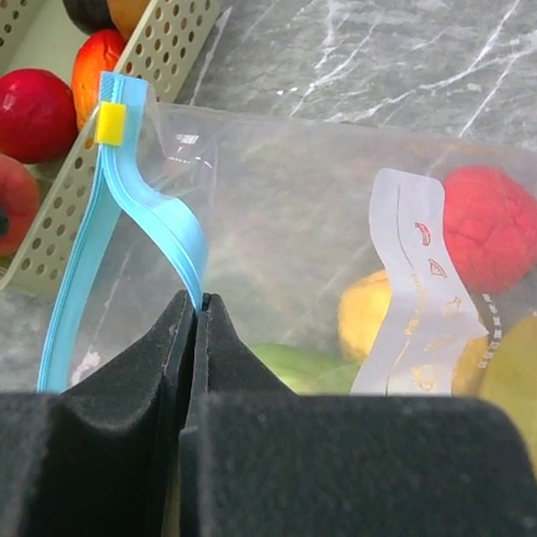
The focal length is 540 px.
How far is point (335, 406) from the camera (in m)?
0.033
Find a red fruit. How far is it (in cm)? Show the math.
Pixel: (28, 100)
Edges: (20, 70), (37, 162)
Span in pixels = sqrt((37 - 20)**2 + (162 - 70)**2) = 94 px
True span ~ 7.0 cm
Distance = focal length * true span / span in pixels = 540 * 7.0 / 94 = 40.2 cm
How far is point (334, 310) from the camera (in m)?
0.317
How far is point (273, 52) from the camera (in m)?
0.417
